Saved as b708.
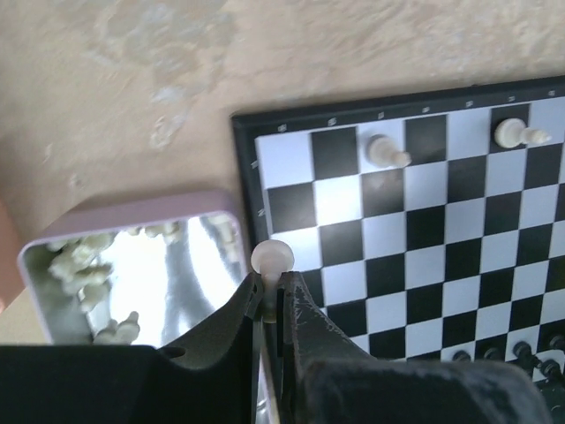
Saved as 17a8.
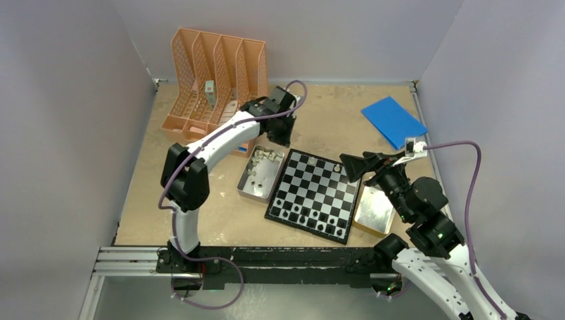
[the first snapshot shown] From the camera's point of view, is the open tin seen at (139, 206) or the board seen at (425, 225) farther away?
The board.
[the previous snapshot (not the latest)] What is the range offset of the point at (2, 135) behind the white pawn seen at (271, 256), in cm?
7.5 cm.
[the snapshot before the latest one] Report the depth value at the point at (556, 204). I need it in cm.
28.3 cm.
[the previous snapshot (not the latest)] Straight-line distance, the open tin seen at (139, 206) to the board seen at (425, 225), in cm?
19.3 cm.
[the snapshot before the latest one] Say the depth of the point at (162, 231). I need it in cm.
23.8 cm.
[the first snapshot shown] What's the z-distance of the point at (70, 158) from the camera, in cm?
23.6 cm.
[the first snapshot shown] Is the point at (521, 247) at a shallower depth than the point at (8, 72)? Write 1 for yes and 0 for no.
0
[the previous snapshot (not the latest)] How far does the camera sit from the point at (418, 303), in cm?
28.9 cm.
